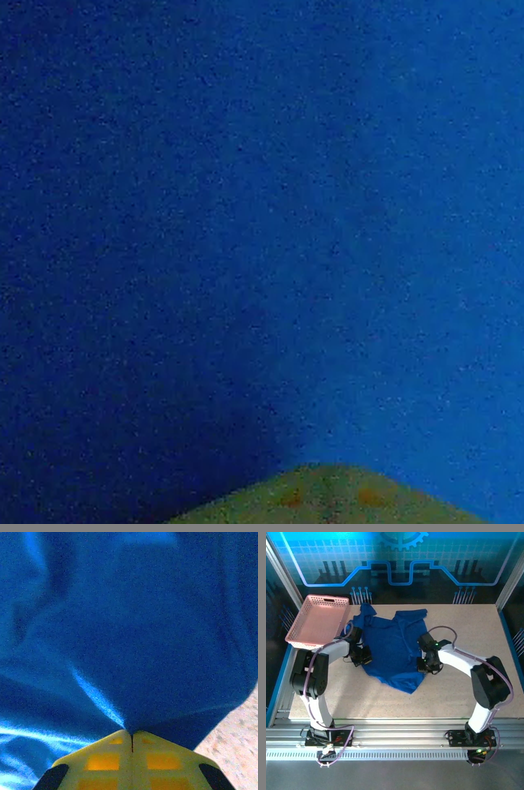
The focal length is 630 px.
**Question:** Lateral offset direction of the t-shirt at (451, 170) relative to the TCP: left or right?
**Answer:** Right.

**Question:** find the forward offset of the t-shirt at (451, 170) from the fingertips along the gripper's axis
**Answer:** 2.8 cm.

